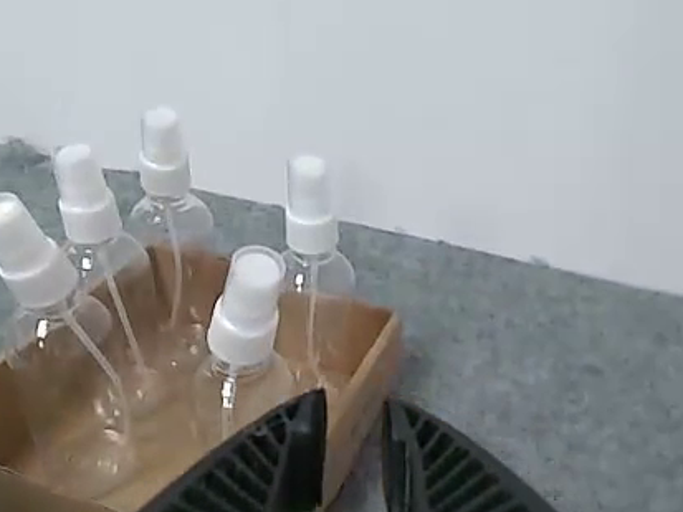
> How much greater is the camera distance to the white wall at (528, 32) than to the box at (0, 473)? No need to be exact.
About 13 centimetres further away.
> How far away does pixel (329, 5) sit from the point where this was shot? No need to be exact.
The depth is 46 centimetres.
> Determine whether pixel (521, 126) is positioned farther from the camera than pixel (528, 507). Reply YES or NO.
YES.
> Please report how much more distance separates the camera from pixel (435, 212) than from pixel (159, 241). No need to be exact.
Looks like 13 centimetres.
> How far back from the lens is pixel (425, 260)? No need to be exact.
It's roughly 51 centimetres from the lens.
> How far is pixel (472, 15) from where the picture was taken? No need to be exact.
About 43 centimetres.
